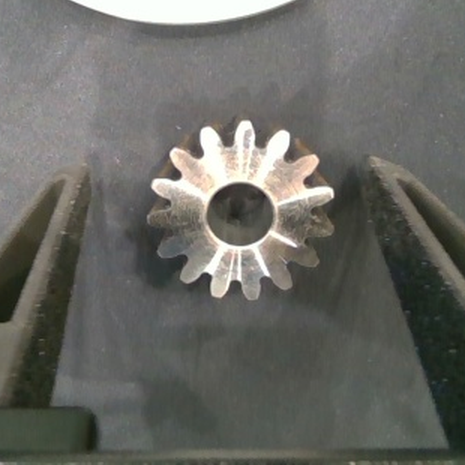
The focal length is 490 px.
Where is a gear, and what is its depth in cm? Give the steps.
Location: (240, 218)
Endpoints: (235, 281), (248, 121)
Size in the image = √((248 - 235)² + (281 - 121)²) = 161 px
True size ≈ 3.8 cm
Distance from the camera = focal length · true size / size in the image = 490 · 3.8 / 161 = 11.6 cm
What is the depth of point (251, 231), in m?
0.120
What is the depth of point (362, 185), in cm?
12.9
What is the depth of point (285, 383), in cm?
14.7
